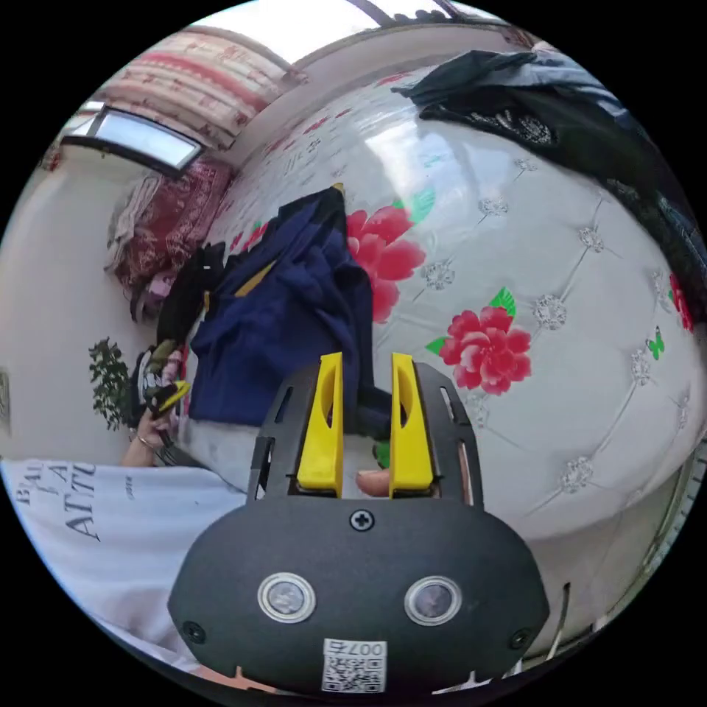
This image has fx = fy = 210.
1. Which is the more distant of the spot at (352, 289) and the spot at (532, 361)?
the spot at (352, 289)
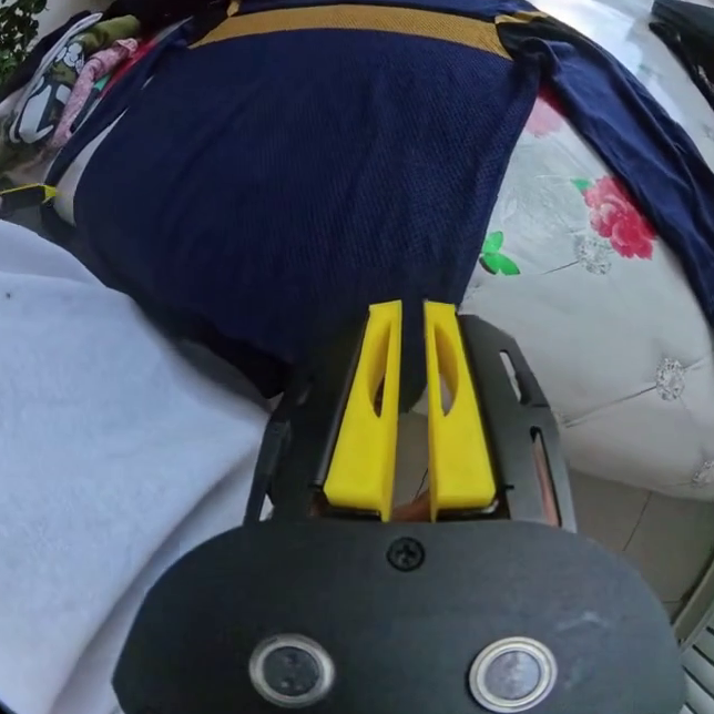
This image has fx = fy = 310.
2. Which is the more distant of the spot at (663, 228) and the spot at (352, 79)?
the spot at (352, 79)
